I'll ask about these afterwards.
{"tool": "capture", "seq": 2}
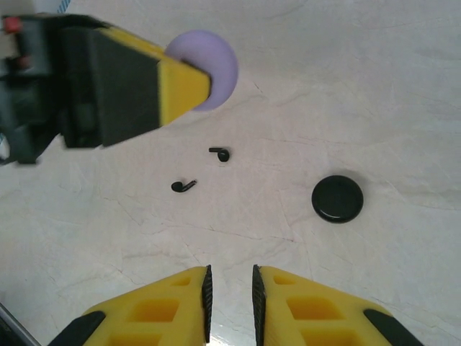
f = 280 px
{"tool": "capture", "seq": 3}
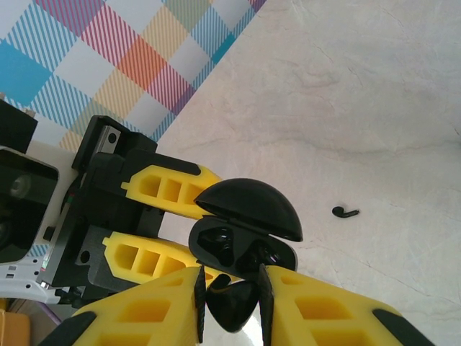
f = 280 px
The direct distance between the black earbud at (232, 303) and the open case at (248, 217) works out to 3 centimetres.
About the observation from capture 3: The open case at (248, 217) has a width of 4 centimetres.
